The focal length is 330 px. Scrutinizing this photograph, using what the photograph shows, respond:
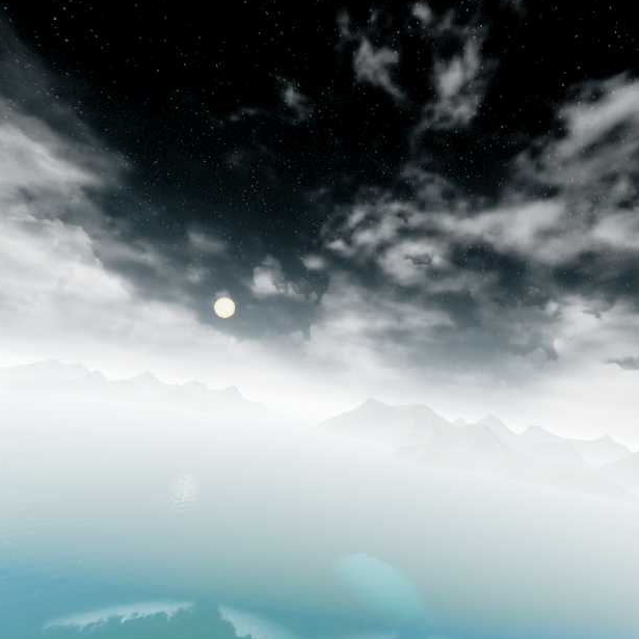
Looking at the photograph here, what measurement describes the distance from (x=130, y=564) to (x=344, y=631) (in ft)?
171

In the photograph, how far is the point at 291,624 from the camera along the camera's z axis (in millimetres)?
69067

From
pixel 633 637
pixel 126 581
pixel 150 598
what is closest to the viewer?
pixel 150 598

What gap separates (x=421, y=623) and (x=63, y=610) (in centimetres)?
7101

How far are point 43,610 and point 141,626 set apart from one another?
1870 centimetres

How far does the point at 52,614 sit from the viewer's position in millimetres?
61557

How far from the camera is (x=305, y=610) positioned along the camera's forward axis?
7613cm

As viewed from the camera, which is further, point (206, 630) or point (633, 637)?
point (633, 637)

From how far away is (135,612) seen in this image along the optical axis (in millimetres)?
64723

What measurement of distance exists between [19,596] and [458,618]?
304 ft

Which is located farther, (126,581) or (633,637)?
(633,637)

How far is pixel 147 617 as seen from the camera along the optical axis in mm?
63993

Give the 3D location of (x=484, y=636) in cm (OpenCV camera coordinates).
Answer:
(3567, 6905, 7177)

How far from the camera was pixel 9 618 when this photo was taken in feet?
191

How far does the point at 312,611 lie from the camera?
76.3 meters

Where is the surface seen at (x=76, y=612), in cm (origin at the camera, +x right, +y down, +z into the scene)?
(-4702, 5710, 6351)

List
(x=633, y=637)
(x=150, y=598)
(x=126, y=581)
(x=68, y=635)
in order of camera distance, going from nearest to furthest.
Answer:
(x=68, y=635)
(x=150, y=598)
(x=126, y=581)
(x=633, y=637)

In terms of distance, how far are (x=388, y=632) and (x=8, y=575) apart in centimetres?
8017

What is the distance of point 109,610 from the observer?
6431 cm

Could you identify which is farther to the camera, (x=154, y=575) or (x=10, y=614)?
(x=154, y=575)

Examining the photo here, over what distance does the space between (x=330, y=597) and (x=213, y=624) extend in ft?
92.6

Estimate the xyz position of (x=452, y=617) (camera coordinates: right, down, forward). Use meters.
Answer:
(30.48, 69.02, 76.16)

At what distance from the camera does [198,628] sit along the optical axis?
63.3 m
